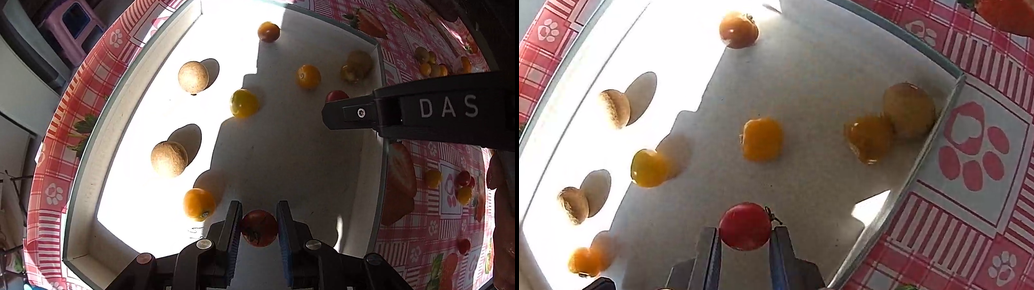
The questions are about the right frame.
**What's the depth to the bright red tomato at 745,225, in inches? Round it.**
It's about 5 inches away.

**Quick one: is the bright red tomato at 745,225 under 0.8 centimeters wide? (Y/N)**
N

